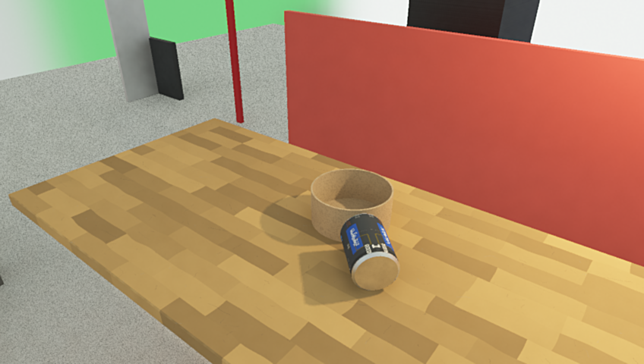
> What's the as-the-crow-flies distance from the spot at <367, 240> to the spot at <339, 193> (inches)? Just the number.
10
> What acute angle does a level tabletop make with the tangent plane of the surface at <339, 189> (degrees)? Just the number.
89
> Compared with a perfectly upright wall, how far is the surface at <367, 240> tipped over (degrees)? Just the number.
77
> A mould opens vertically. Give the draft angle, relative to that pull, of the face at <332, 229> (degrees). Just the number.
1
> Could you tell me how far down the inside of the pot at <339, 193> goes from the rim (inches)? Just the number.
3
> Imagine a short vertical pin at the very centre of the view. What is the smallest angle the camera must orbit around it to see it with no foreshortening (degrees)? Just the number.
30
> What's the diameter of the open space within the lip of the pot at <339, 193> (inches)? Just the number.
6
